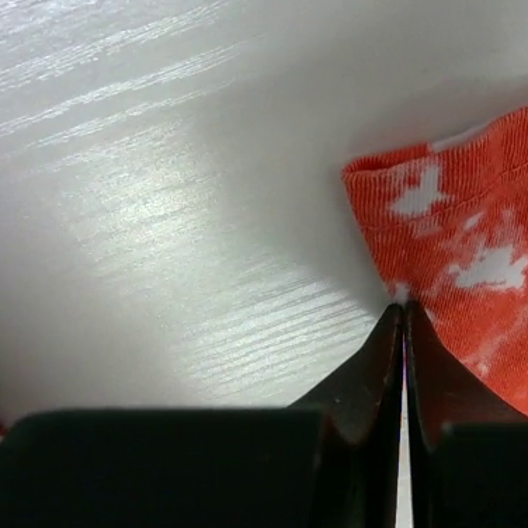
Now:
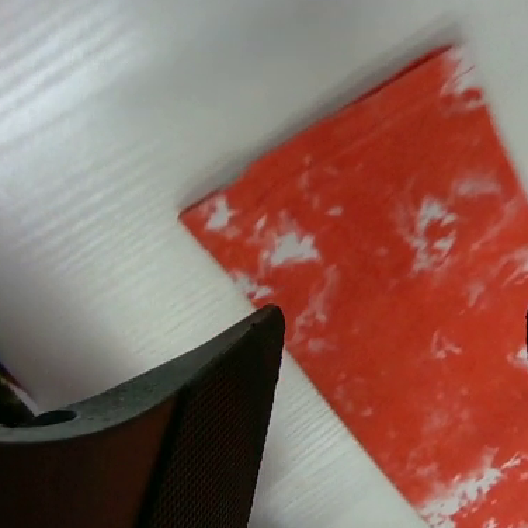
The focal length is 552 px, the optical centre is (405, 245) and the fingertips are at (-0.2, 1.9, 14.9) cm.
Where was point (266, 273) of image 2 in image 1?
[439, 296]
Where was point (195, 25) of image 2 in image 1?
out of view
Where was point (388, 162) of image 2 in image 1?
out of view
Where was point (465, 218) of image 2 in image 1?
out of view
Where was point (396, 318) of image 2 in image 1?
out of view
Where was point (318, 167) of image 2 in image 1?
out of view
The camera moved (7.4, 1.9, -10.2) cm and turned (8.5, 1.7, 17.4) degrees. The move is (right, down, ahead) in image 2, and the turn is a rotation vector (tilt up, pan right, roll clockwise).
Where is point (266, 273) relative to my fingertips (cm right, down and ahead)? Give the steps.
In image 1: (439, 296)
Lens distortion: small
Corrected for the turn = (439, 296) rotated by (-8.5, -1.7, -17.4) degrees = (450, 368)
Parallax in x = 450 - 266 = 184 px
Pixels from centre = 450 - 405 = 45 px
Depth = (focal length * move right - pixels from centre * move ahead) / parallax = (552 * 7.4 - 45 * (-10.2)) / 184 = (4084.8 - (-459)) / 184 = 4543.8 / 184 = 24.7 cm
Right of the camera = (x - centre x) * depth / focal length = (266 - 405) * 24.7 / 552 = -6.2 cm
Down from the camera = (y - centre y) * depth / focal length = (273 - 245) * 24.7 / 552 = 1.3 cm
From the fingertips = (right, down, depth) - fingertips = (-6.2, 1.3, 24.7) - (-0.2, 1.9, 14.9) = (-6.0, -0.6, 9.8) cm
If I closed now, would that point be between the fingertips? no
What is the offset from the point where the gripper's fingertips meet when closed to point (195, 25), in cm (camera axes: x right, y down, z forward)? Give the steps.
In image 1: out of view, so can't triangulate
Estimated depth ≈ 20.4 cm
Right of the camera = (x - centre x) * depth / focal length = (195 - 405) * 20.4 / 552 = -7.8 cm
Down from the camera = (y - centre y) * depth / focal length = (25 - 245) * 20.4 / 552 = -8.1 cm
From the fingertips = (right, down, depth) - fingertips = (-7.8, -8.1, 20.4) - (-0.2, 1.9, 14.9) = (-7.6, -10.0, 5.5) cm
If I closed now, would that point be between the fingertips? no
